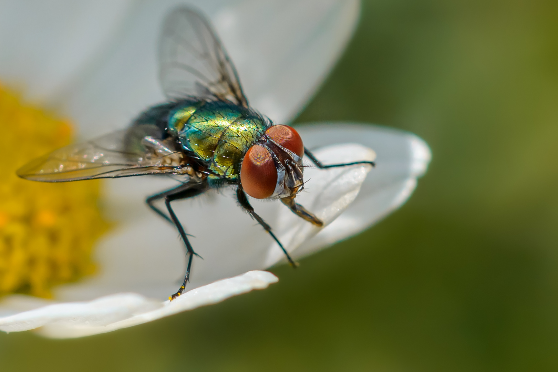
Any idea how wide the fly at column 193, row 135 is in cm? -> The fly at column 193, row 135 has a width of 1.0 centimetres.
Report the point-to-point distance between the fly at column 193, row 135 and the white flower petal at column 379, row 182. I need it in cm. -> The fly at column 193, row 135 and the white flower petal at column 379, row 182 sit about 0.7 centimetres from each other.
